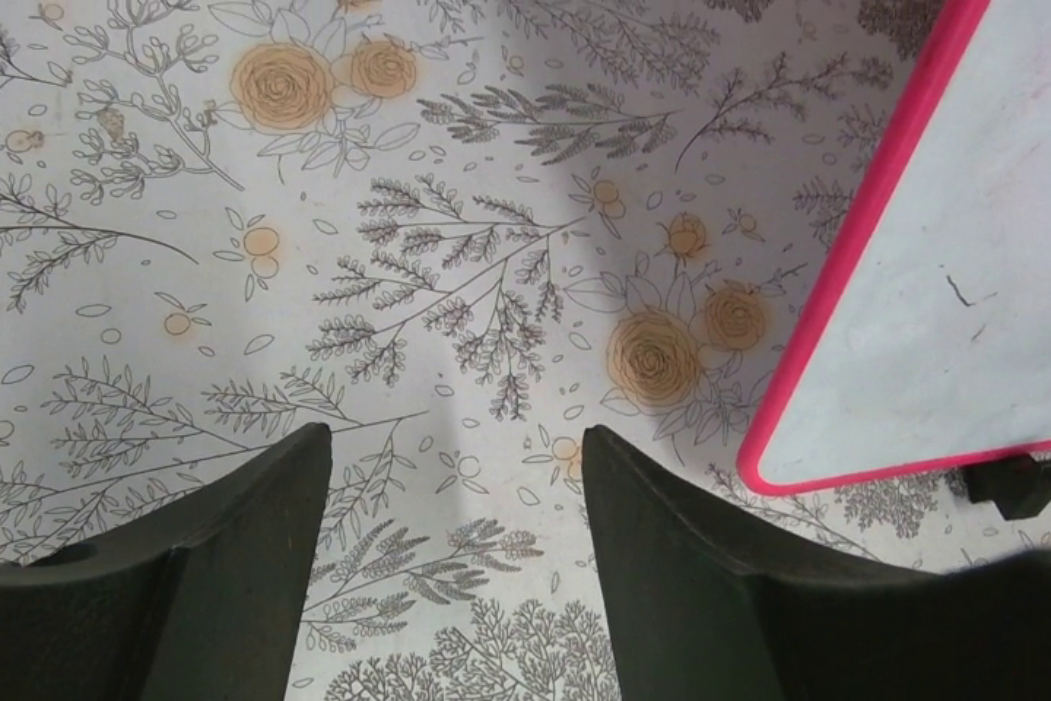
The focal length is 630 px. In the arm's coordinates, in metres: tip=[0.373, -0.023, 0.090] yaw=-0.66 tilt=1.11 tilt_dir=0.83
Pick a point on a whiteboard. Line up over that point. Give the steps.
Whiteboard: pixel (955, 278)
Going straight down, the gripper lands at: (424, 461)
Offset right in the image: about 0.133 m
Offset up in the image: about 0.042 m
Image right, in the arm's axes = (cos(yaw), sin(yaw)) = (cos(-0.66), sin(-0.66)) = (0.790, -0.613)
Image up, in the arm's axes = (-sin(yaw), cos(yaw)) = (0.613, 0.790)
Move = offset right * image right + offset up * image up = 0.133 * (0.790, -0.613) + 0.042 * (0.613, 0.790) = (0.131, -0.048) m
Target = tip + move = (0.373, -0.023) + (0.131, -0.048) = (0.504, -0.071) m
Distance to move = sqrt(0.131^2 + (-0.048)^2) = 0.140 m
Lined up already (within 0.02 m)? 0.140 >= 0.02, so no
